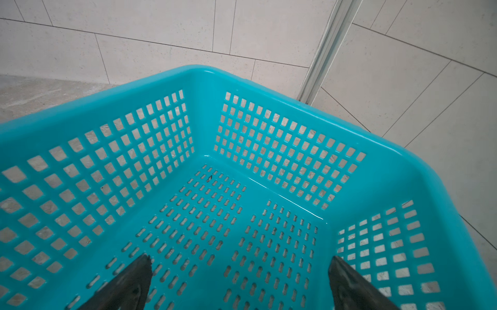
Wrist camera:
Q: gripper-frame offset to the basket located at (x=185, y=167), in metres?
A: 0.074 to the left; 0.024 down; 0.152 forward
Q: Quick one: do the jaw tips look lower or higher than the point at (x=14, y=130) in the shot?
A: Lower
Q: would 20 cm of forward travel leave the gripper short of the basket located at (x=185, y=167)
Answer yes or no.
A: No
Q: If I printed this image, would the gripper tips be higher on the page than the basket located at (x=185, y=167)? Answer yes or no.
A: No
